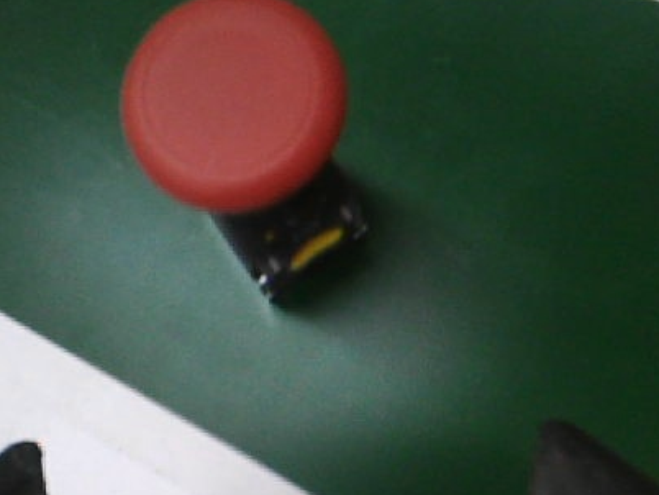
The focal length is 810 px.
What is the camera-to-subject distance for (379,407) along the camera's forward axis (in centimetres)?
19.2

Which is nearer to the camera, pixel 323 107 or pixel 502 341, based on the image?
pixel 323 107

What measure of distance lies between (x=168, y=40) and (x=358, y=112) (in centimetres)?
8.2

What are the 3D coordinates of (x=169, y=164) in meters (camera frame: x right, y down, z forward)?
(-0.026, -0.014, 0.131)

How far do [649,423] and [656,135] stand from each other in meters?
0.07

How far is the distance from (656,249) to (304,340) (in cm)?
8.6

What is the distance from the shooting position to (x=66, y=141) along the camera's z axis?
0.700 feet

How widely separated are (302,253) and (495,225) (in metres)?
0.05

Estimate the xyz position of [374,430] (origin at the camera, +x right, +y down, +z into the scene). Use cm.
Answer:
(1.1, 4.3, 19.1)

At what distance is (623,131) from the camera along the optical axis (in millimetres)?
205

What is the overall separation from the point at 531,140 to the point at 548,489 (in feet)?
0.38

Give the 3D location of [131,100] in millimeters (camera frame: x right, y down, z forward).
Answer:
(-33, -25, 135)

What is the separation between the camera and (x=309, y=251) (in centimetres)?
18.2

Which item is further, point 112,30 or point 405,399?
point 112,30

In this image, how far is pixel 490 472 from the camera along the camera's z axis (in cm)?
18.7

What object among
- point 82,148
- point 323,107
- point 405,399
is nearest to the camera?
point 323,107

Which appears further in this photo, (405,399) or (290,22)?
(405,399)

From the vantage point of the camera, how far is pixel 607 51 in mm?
211

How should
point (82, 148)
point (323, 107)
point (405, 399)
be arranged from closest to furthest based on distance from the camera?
point (323, 107) < point (405, 399) < point (82, 148)

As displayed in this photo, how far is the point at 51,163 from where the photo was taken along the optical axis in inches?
8.35

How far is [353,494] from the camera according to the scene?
7.40 inches

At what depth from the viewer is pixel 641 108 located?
8.13 inches

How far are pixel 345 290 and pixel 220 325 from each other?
1.27 inches
